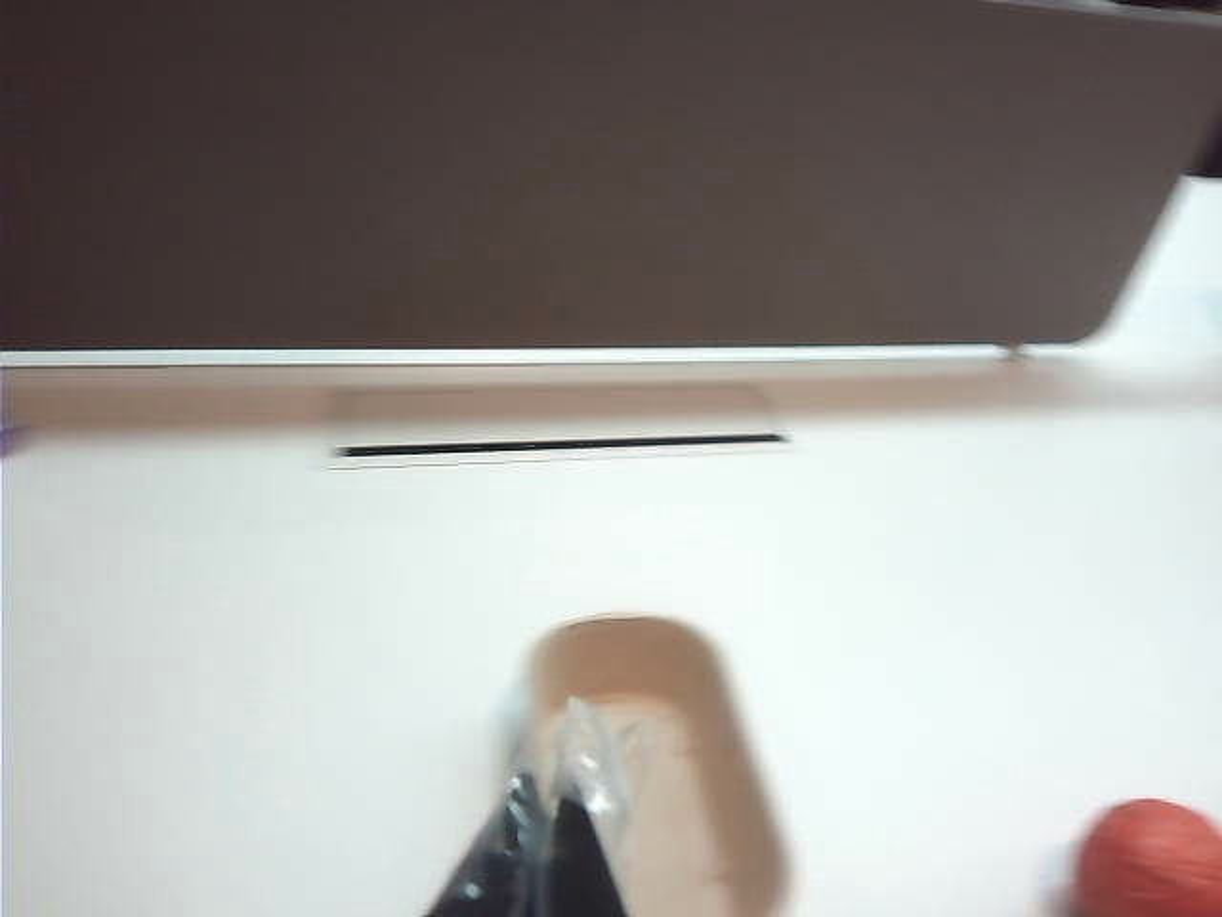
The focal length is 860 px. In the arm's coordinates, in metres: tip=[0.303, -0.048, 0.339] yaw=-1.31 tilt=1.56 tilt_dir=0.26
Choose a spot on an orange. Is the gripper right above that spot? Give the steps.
Orange: pixel (1150, 856)
Spot straight below the gripper: below the image
Error right in the image ≈ 0.274 m
Error up in the image ≈ 0.201 m
Image right, in the arm's axes = (cos(yaw), sin(yaw)) = (cos(-1.31), sin(-1.31)) = (0.258, -0.966)
Image up, in the arm's axes = (-sin(yaw), cos(yaw)) = (0.966, 0.258)
Move = error right · image right + error up · image up = 0.274 · (0.258, -0.966) + 0.201 · (0.966, 0.258) = (0.265, -0.213) m
New position = tip + move = (0.303, -0.048) + (0.265, -0.213) = (0.568, -0.261) m
Distance to move = √(0.265² + (-0.213)²) = 0.340 m
Lined up (within 0.02 m)? 0.340 ≥ 0.02, so no
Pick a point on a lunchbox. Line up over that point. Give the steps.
Lunchbox: pixel (653, 734)
Spot straight below the gripper: below the image
Error right in the image ≈ 0.045 m
Error up in the image ≈ 0.295 m
Image right, in the arm's axes = (cos(yaw), sin(yaw)) = (cos(-1.31), sin(-1.31)) = (0.258, -0.966)
Image up, in the arm's axes = (-sin(yaw), cos(yaw)) = (0.966, 0.258)
Move = error right · image right + error up · image up = 0.045 · (0.258, -0.966) + 0.295 · (0.966, 0.258) = (0.297, 0.033) m
New position = tip + move = (0.303, -0.048) + (0.297, 0.033) = (0.600, -0.015) m
Distance to move = √(0.297² + 0.033²) = 0.299 m
Lined up before the move (within 0.02 m)? 0.299 ≥ 0.02, so no
